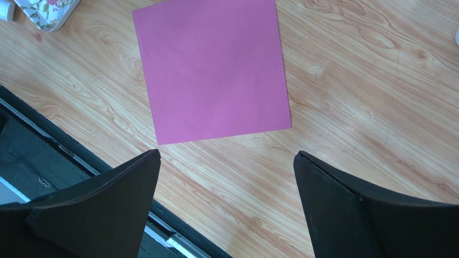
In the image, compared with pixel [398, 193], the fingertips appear higher.
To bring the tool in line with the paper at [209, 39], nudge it left.
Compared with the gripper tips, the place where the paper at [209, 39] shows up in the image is higher.
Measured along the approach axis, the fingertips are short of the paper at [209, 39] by 213 mm.
